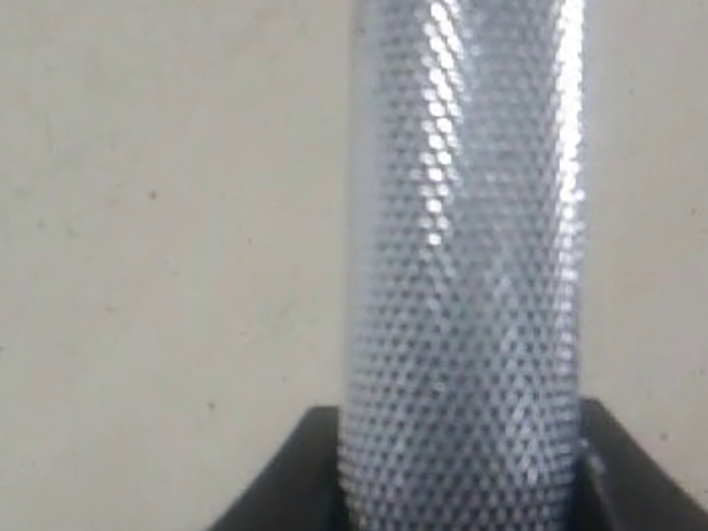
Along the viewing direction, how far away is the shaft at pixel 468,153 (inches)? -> roughly 4.0 in
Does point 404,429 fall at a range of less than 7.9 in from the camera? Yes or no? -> yes
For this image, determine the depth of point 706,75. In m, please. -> roughly 0.225 m
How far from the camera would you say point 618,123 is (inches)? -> roughly 9.0 in
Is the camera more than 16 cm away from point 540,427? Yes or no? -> no
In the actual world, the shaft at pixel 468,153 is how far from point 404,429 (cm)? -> roughly 2.9 cm
